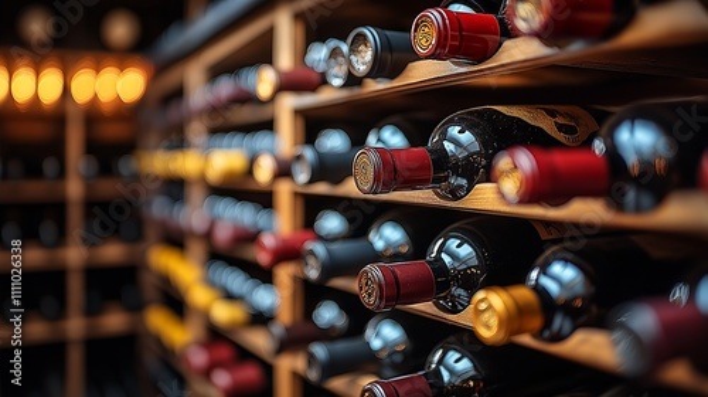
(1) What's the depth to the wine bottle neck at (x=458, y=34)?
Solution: 59.6 centimetres
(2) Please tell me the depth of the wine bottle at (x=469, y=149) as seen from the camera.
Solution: 64.3 centimetres
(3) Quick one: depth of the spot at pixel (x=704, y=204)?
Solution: 49.6 centimetres
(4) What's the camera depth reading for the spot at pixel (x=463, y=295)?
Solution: 65.3 centimetres
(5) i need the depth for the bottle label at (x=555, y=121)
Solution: 63.1 centimetres
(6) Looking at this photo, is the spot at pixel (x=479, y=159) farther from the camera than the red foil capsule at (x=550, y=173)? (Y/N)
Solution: Y
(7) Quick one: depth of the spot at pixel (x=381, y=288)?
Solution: 62.8 centimetres
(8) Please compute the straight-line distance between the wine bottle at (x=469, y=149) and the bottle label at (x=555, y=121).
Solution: 6.1 centimetres
